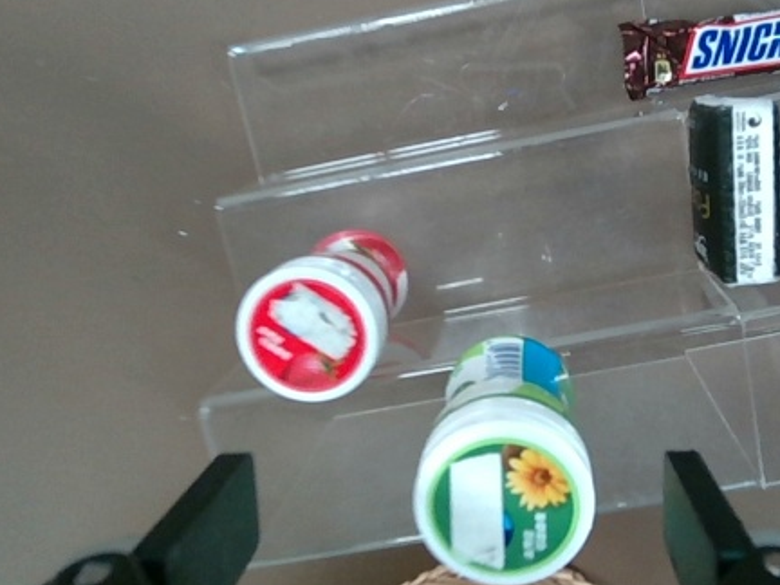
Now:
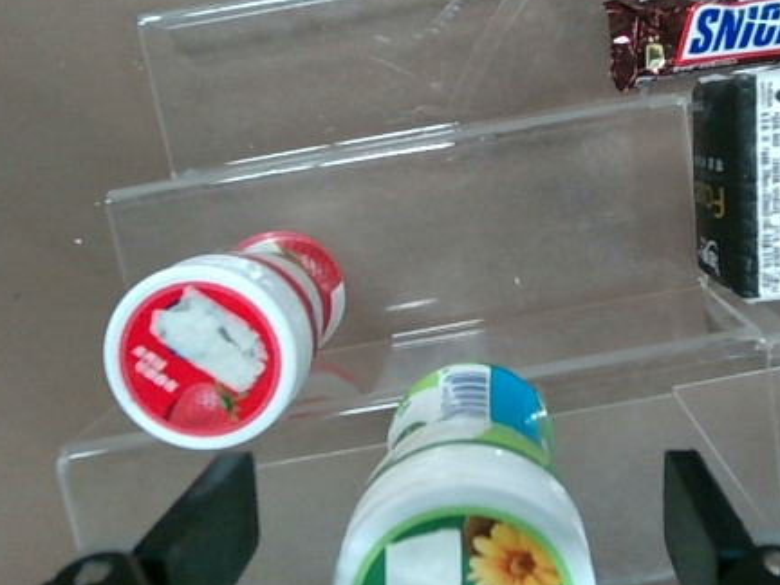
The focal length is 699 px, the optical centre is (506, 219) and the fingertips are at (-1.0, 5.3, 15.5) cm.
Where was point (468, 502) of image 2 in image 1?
[506, 435]
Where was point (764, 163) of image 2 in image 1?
[740, 176]
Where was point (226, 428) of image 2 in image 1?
[327, 386]
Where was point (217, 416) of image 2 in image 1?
[320, 377]
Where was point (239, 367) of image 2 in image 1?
[336, 341]
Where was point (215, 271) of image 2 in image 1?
[316, 271]
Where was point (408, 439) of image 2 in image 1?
[462, 394]
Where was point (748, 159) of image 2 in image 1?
[726, 173]
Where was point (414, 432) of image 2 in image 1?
[466, 388]
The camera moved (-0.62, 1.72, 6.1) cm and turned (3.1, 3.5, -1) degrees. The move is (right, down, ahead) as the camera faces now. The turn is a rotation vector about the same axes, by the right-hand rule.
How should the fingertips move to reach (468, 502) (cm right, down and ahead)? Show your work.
Match in image 1: (506, 435)
Lens distortion: small
Corrected for the turn = (506, 435) rotated by (-3.1, -3.5, 1) degrees = (459, 477)
Disparity in y = 477 - 502 = -25 px
Pixels from centre = 477 - 219 = 258 px
Depth = (focal length * move down - pixels from centre * move ahead) / disparity = (699 * 1.72 - 258 * 6.1) / (-25) = (1202.28 - 1573.8) / (-25) = -371.52 / (-25) = 14.9 cm
Right of the camera = (x - centre x) * depth / focal length = (468 - 506) * 14.9 / 699 = -0.8 cm
Down from the camera = (y - centre y) * depth / focal length = (502 - 219) * 14.9 / 699 = 6.0 cm
Offset = (right, down, depth) - fingertips = (-0.8, 6.0, 14.9) - (-1.0, 5.3, 15.5) = (0.2, 0.7, -0.6) cm
Would closing now pinch that exact spot? yes
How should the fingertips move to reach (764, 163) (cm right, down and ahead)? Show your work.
Match in image 1: (740, 176)
Lens distortion: small
Corrected for the turn = (740, 176) rotated by (-3.1, -3.5, 1) degrees = (693, 218)
Disparity in x = 693 - 764 = -71 px
Pixels from centre = 693 - 506 = 187 px
Depth = (focal length * move right - pixels from centre * move ahead) / disparity = (699 * (-0.62) - 187 * 6.1) / (-71) = (-433.38 - 1140.7) / (-71) = -1574.08 / (-71) = 22.2 cm
Right of the camera = (x - centre x) * depth / focal length = (764 - 506) * 22.2 / 699 = 8.2 cm
Down from the camera = (y - centre y) * depth / focal length = (163 - 219) * 22.2 / 699 = -1.8 cm
Offset = (right, down, depth) - fingertips = (8.2, -1.8, 22.2) - (-1.0, 5.3, 15.5) = (9.2, -7.1, 6.7) cm
Would closing now pinch that exact spot? no
